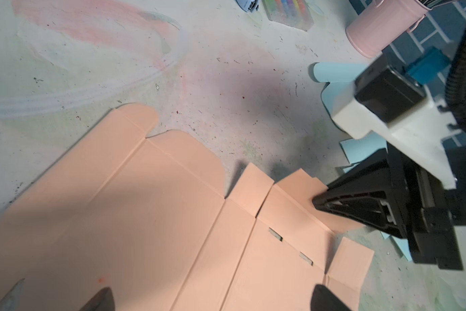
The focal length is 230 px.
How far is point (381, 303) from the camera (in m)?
0.277
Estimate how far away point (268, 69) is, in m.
0.361
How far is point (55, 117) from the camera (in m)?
0.208
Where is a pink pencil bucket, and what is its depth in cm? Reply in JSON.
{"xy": [393, 15], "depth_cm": 45.3}
